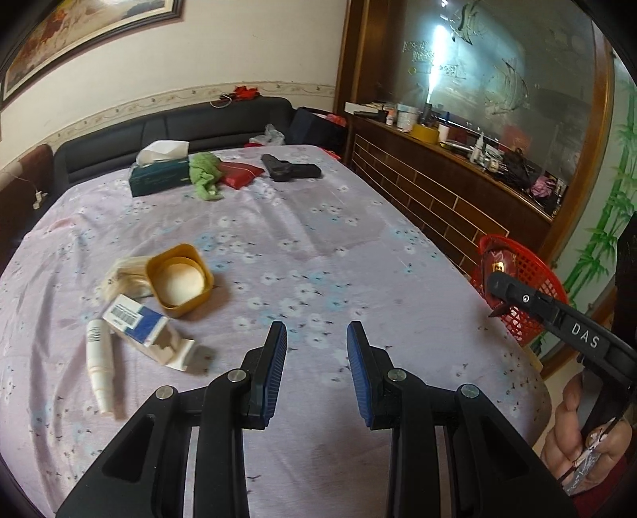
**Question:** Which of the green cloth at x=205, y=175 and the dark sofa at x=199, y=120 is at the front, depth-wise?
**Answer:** the green cloth

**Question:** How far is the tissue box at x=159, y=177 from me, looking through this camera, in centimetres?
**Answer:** 41.1 cm

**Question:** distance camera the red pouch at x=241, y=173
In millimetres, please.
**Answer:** 471 mm

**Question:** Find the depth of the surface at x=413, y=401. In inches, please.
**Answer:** 2.5 in

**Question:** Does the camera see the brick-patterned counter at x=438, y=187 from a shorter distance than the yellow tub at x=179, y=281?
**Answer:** no

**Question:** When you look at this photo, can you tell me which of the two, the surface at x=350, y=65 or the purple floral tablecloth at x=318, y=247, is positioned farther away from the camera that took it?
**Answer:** the surface at x=350, y=65

